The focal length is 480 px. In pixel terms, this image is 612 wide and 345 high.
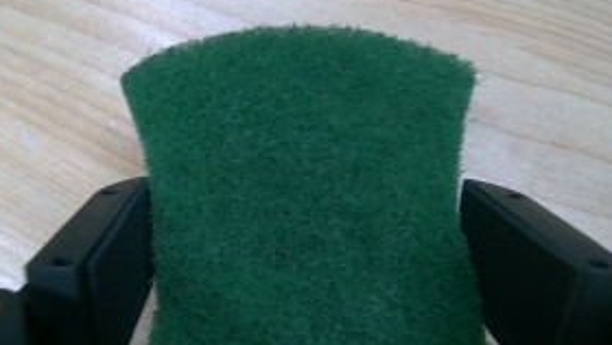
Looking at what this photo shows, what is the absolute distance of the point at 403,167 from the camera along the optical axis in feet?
0.287

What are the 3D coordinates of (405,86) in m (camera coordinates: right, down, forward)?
(0.019, -0.016, 0.093)

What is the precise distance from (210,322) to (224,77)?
46 millimetres

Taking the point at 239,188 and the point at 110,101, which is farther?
the point at 110,101

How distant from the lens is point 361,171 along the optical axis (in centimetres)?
8.6

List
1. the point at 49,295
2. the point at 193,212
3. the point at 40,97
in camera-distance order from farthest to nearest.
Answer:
the point at 40,97, the point at 193,212, the point at 49,295

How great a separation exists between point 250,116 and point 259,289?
32 millimetres

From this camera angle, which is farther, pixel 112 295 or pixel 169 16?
pixel 169 16

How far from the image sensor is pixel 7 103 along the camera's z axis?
123mm

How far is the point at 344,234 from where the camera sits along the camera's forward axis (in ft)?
0.269

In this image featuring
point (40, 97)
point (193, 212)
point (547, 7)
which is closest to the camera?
point (193, 212)

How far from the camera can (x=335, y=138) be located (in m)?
0.088

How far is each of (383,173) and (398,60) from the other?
24 mm

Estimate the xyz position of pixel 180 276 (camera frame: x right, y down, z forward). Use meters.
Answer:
(-0.022, 0.018, 0.081)

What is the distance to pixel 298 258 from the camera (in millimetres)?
80

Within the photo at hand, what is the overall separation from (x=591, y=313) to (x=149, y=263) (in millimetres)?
71

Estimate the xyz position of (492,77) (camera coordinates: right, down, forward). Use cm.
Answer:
(5.2, -2.6, 13.8)

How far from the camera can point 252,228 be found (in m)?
0.082

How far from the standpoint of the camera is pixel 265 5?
0.138 metres

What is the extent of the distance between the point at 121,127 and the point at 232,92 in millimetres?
49

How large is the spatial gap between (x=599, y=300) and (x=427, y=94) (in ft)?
0.147

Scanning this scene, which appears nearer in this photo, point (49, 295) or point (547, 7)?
point (49, 295)

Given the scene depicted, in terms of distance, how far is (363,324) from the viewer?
0.253 feet
